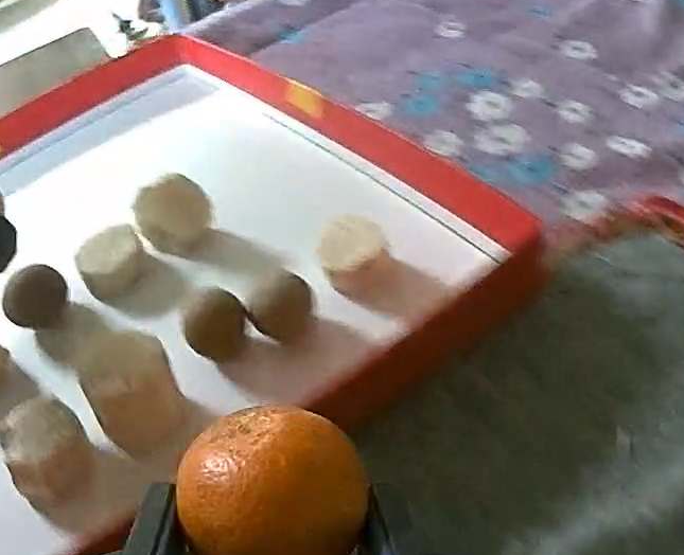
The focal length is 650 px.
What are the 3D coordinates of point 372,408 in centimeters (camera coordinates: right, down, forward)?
(0.9, 3.8, 18.9)

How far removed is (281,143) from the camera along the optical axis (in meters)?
0.298

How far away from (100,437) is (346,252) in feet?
0.333

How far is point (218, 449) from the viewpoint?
103mm

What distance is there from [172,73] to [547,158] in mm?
217

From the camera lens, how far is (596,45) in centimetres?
35.6

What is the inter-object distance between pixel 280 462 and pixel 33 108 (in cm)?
30.1

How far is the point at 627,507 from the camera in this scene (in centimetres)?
16.5

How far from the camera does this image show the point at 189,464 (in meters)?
0.105

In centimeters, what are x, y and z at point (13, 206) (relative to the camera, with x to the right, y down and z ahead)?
(-16.1, -3.8, 29.4)

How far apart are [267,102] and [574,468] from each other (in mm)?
224

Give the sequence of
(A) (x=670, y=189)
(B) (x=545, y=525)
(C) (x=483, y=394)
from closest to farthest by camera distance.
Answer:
(B) (x=545, y=525) < (C) (x=483, y=394) < (A) (x=670, y=189)

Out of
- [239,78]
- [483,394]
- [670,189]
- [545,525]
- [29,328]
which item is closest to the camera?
[545,525]

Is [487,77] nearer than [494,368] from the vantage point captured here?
No

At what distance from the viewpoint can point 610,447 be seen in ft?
0.588

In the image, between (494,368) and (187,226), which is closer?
(494,368)

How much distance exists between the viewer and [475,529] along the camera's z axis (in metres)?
0.167

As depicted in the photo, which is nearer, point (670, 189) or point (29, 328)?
point (29, 328)

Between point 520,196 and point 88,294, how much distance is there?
0.179 metres

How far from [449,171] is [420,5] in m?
0.227

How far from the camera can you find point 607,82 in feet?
1.065

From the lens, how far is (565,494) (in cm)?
17.1

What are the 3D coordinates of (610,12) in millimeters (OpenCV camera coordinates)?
(182, -179, 388)
